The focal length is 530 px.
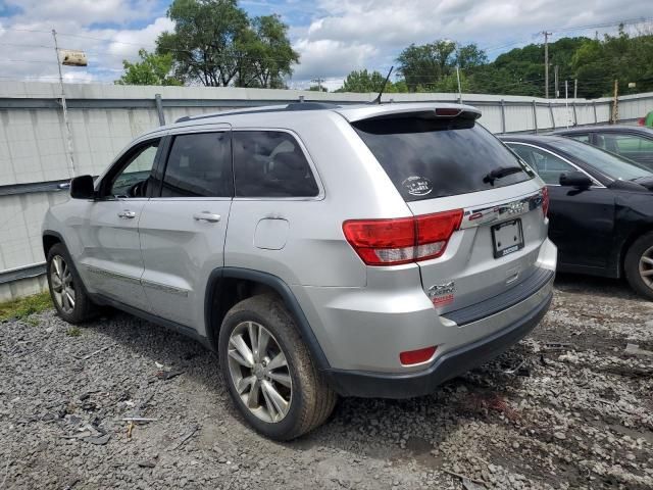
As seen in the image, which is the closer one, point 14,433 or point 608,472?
point 608,472

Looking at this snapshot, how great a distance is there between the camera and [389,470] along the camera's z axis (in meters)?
2.72

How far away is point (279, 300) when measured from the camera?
291 cm

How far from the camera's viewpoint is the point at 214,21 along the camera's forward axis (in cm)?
5169

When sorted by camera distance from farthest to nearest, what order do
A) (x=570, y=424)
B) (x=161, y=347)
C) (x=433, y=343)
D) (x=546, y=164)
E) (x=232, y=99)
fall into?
(x=232, y=99)
(x=546, y=164)
(x=161, y=347)
(x=570, y=424)
(x=433, y=343)

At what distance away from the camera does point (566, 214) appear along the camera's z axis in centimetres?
525

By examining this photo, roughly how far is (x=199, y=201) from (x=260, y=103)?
6500mm

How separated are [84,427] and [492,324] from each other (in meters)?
2.60

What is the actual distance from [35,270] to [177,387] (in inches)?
157

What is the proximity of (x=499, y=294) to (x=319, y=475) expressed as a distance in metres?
1.34

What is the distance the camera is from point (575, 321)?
180 inches

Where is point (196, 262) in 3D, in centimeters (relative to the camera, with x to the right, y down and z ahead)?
(-80, 11, 326)

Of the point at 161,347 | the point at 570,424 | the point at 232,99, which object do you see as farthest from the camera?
the point at 232,99

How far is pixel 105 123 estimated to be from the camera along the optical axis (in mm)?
7371

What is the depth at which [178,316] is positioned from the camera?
11.8 ft

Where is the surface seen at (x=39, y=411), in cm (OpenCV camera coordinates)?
(-196, 114, 360)

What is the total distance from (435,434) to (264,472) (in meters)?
0.97

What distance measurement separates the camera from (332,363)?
263 cm

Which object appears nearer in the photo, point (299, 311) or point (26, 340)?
point (299, 311)

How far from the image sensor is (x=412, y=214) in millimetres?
2426

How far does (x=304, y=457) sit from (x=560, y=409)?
5.07ft

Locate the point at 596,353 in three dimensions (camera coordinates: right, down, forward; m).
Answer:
(1.98, 0.80, 3.88)

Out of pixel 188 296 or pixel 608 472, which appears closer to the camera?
pixel 608 472
